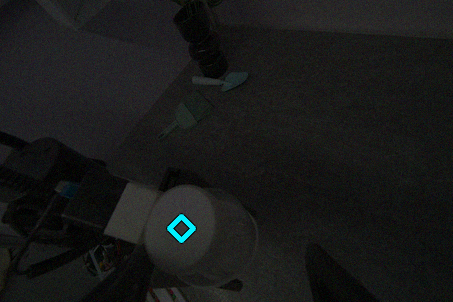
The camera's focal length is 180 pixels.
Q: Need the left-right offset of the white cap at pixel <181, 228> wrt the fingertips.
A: left by 24 millimeters
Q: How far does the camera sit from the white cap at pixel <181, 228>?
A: 89 millimeters
